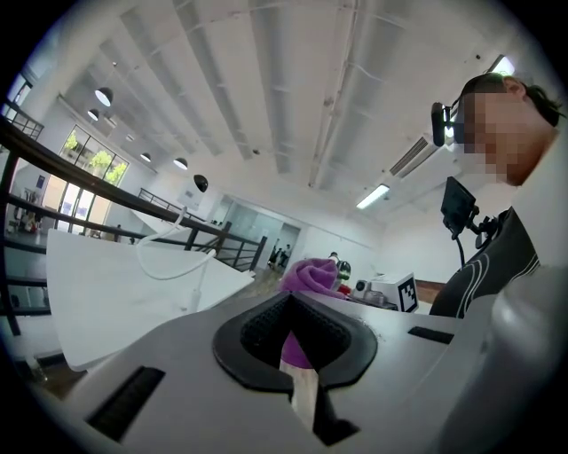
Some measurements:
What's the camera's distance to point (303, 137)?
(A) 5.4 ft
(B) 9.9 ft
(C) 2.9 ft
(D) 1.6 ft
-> B
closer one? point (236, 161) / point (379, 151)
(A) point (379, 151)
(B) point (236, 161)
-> A
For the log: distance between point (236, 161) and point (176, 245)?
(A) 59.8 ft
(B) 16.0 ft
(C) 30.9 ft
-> B
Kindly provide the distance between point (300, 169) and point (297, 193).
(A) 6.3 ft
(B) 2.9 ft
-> B
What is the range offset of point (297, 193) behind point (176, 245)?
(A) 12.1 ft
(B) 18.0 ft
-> A
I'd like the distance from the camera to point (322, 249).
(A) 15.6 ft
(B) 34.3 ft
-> A
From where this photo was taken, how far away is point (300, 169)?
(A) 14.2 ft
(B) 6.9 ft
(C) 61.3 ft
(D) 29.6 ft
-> A
